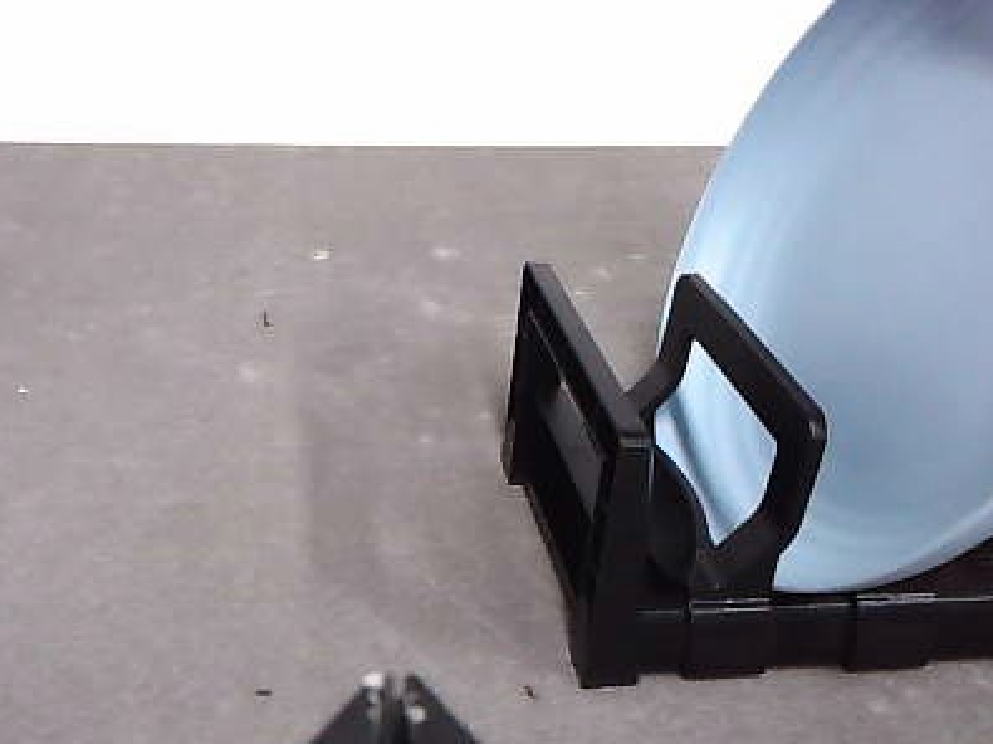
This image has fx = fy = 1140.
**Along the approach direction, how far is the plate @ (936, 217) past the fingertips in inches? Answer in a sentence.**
Depth-wise, along the approach, the plate @ (936, 217) lies in front of the fingers by 9.1 inches.

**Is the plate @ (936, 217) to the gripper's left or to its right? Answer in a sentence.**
Relative to the end effector, the plate @ (936, 217) falls on the right.

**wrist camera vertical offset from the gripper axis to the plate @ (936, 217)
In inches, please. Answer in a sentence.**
In the gripper's frame, the plate @ (936, 217) sits relative to its pointing line, up or down, at 1.1 inches up.

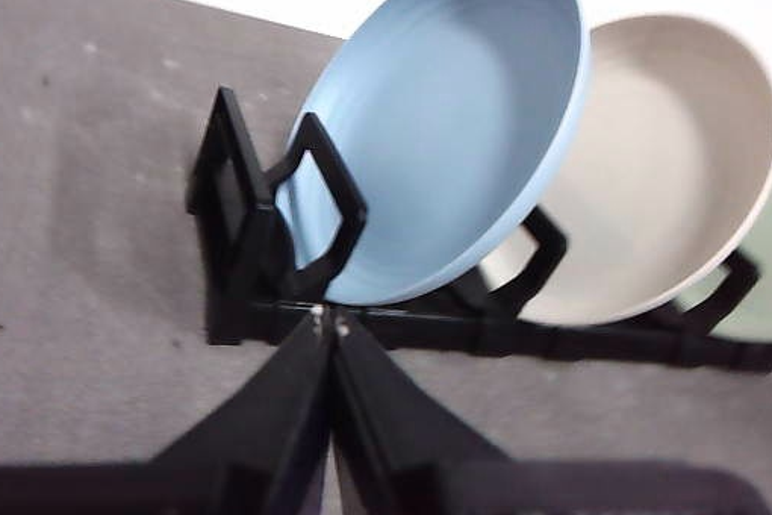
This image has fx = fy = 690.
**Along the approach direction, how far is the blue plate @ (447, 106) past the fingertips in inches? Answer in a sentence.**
Depth-wise, along the approach, the blue plate @ (447, 106) lies in front of the fingers by 10.2 inches.

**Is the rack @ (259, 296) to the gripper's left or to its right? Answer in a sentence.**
Relative to the end effector, the rack @ (259, 296) falls on the left.

